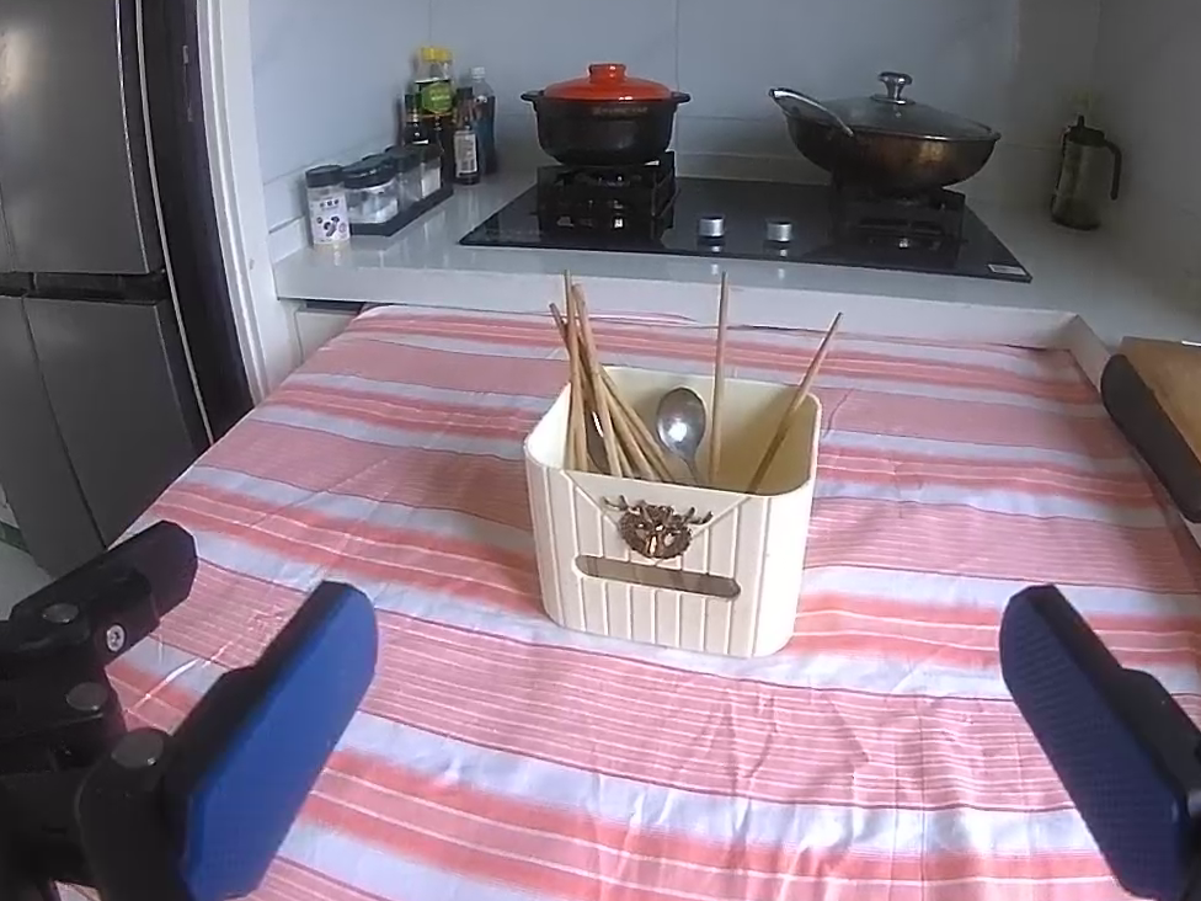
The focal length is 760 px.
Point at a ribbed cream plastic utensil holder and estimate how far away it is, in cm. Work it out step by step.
Position in the image: (730, 591)
Endpoints: (530, 492), (807, 525)
Apparent size = sqrt((807 - 530)^2 + (525 - 492)^2) = 279 px
Actual size: about 15.1 cm
Distance = focal length * actual size / apparent size = 760 * 15.1 / 279 = 41.1 cm
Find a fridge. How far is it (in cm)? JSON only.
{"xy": [86, 392], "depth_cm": 98.0}
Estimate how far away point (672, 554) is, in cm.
39.8
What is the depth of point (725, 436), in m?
0.493
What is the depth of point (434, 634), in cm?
43.0
